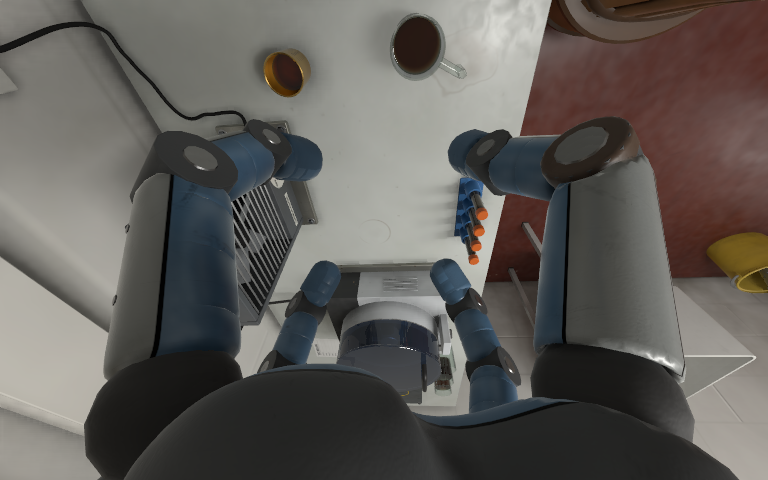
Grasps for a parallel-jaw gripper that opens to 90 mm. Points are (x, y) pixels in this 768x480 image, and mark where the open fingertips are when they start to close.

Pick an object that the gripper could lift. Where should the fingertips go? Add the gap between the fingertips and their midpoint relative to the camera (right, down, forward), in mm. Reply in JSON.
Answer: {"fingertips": [[293, 68], [314, 56]], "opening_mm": 39, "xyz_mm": [-124, -274, 429]}

